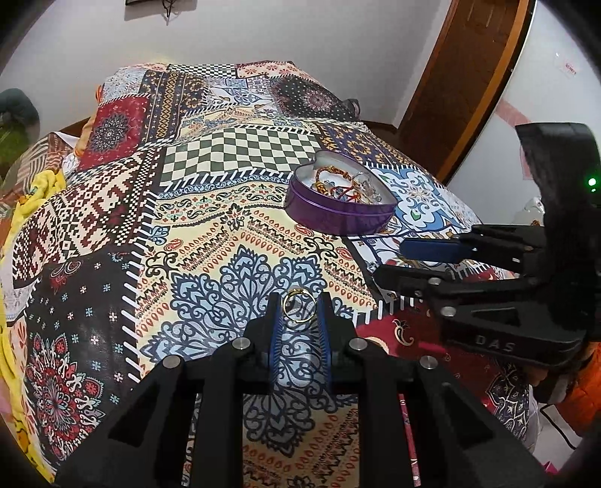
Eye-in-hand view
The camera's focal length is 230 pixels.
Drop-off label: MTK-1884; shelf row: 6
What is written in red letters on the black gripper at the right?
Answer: The letters on the gripper, which read DAS, are pale grey or white, not red.
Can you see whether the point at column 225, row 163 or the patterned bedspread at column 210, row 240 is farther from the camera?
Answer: the point at column 225, row 163
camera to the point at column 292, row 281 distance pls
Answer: 15.4 cm
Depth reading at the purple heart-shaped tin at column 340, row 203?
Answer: 17.5 cm
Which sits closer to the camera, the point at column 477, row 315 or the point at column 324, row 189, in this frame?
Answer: the point at column 477, row 315
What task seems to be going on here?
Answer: Putting jewelry into a container
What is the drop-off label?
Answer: MTK-1884
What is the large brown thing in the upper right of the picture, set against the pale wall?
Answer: It is a wooden door.
